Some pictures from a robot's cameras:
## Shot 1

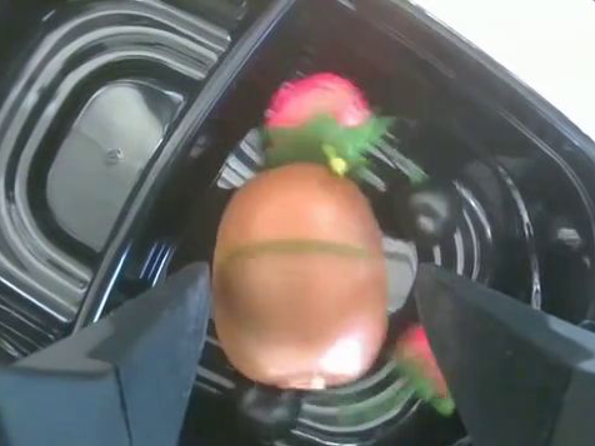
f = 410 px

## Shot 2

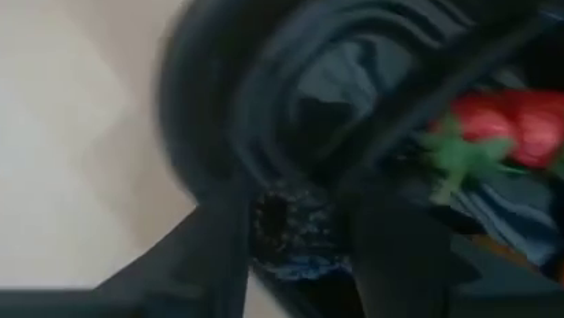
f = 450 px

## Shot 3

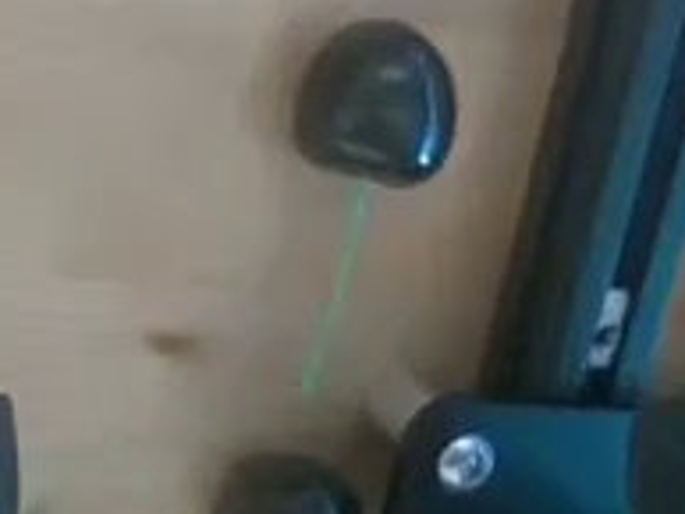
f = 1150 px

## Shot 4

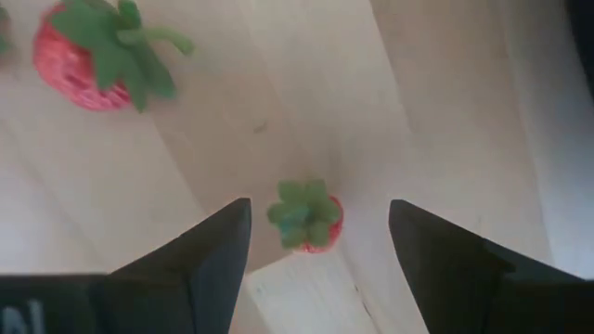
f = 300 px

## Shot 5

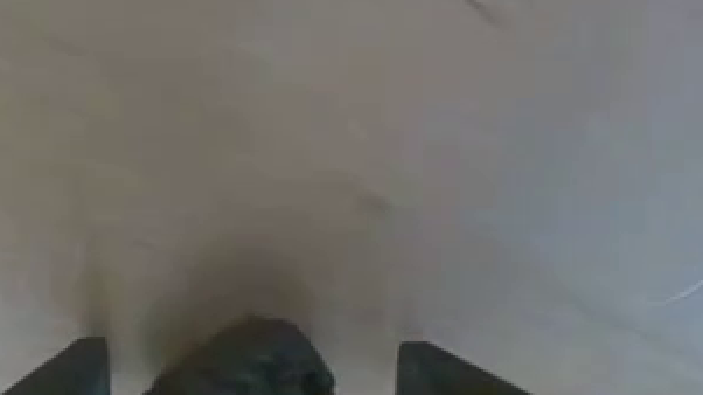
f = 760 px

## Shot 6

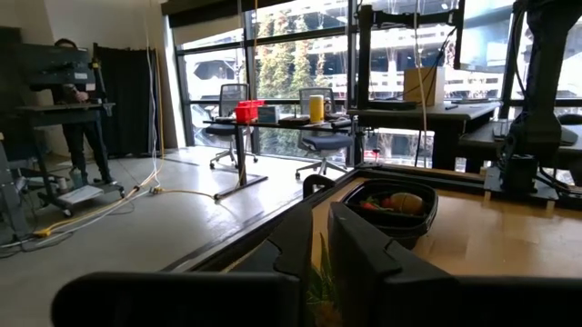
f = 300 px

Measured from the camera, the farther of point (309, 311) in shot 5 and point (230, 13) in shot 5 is point (309, 311) in shot 5.
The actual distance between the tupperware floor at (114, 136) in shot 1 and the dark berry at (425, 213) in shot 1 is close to 5 in.
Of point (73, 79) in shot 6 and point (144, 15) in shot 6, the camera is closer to point (73, 79) in shot 6.
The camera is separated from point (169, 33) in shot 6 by 172 in.
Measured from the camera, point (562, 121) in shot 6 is 47 in away.
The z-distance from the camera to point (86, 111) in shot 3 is 7 in.
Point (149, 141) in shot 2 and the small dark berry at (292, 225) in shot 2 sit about 5 in from each other.
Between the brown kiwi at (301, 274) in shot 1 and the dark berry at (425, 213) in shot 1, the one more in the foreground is the brown kiwi.
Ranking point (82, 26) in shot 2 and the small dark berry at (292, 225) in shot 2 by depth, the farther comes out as point (82, 26) in shot 2.
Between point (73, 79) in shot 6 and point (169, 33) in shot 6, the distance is 80 in.
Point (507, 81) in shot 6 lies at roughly 98 in from the camera.
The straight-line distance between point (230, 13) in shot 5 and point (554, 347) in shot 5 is 3 in.
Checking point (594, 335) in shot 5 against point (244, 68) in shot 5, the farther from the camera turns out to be point (594, 335) in shot 5.
